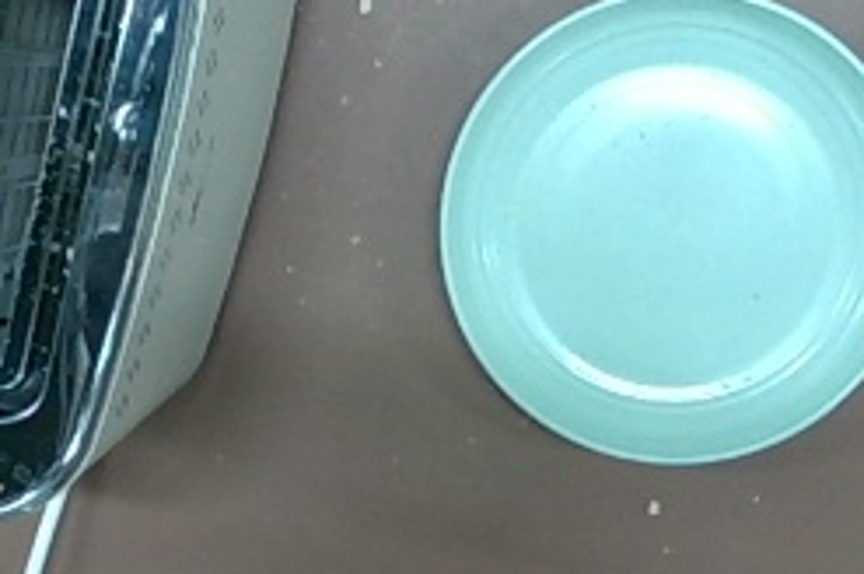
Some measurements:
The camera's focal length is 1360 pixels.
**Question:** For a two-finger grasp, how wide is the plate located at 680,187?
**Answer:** roughly 19.9 cm

